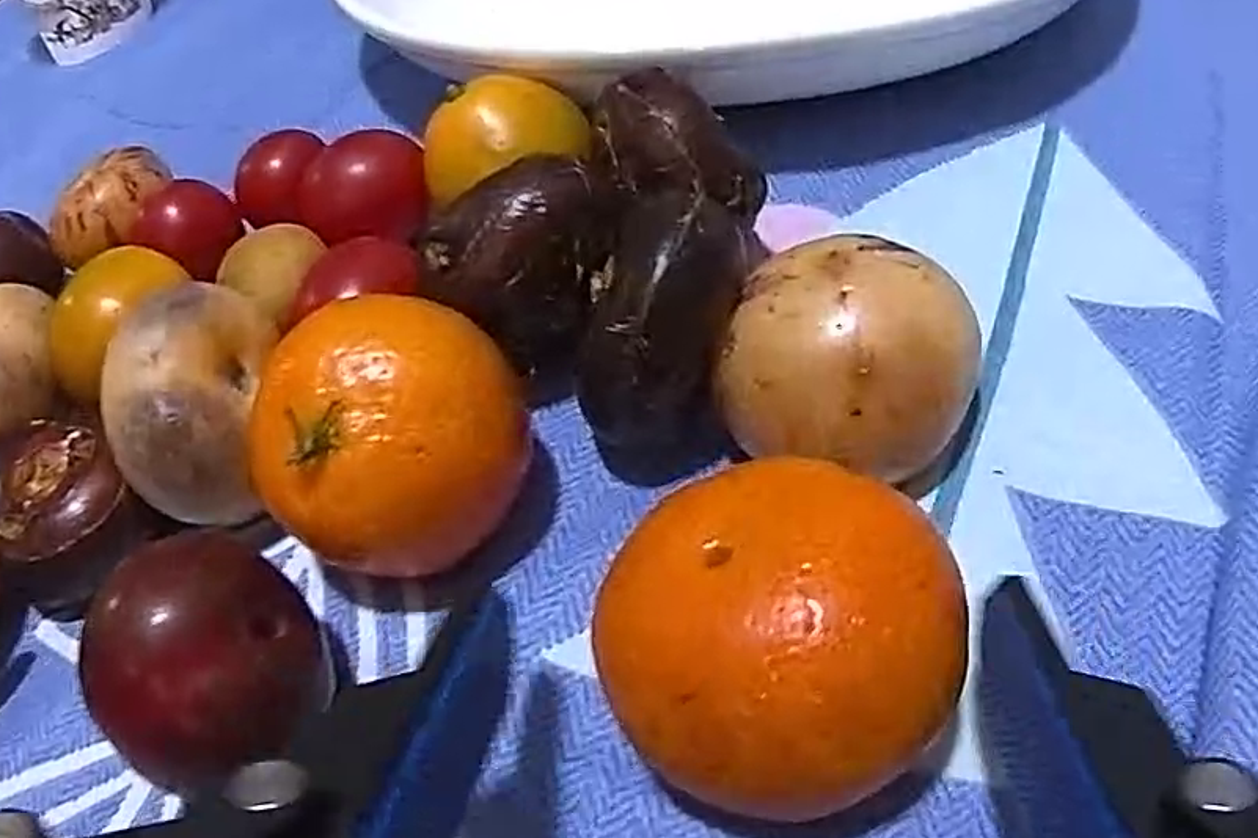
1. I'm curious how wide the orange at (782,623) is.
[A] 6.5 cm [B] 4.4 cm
B
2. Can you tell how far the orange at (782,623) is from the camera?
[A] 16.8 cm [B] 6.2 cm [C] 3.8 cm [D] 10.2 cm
D
